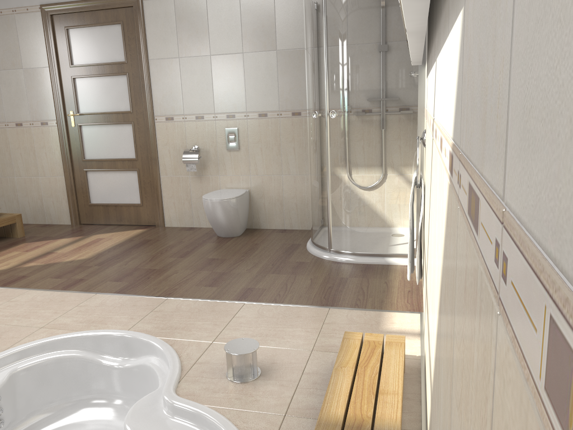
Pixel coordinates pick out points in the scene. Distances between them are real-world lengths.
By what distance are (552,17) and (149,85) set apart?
15.5 feet

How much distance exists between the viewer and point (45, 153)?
503 centimetres

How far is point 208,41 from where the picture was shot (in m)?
4.35

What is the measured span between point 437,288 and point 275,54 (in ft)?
11.6

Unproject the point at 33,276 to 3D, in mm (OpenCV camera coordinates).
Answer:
(-1811, 439, 3557)

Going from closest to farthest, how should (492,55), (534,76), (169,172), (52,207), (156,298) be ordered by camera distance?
(534,76) → (492,55) → (156,298) → (169,172) → (52,207)

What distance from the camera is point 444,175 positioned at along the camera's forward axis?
871mm

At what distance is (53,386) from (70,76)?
130 inches

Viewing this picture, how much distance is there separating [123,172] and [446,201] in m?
4.50

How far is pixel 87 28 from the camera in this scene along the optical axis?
4644mm

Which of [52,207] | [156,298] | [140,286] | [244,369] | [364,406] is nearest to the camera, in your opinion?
[364,406]

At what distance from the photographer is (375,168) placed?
337 centimetres

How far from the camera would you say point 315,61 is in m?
3.44

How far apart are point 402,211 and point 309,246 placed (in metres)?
0.83

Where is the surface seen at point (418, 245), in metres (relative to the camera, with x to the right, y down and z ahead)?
(0.73, 0.17, 2.76)

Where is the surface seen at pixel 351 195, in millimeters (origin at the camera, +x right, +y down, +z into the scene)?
(451, -139, 3460)

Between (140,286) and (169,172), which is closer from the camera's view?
(140,286)

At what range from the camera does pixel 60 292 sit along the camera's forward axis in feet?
10.5

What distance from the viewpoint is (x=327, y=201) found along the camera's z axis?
3.57 metres

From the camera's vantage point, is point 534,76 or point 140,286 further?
point 140,286

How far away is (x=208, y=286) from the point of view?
3204 mm

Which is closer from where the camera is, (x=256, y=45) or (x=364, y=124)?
(x=364, y=124)

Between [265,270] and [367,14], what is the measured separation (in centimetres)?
182
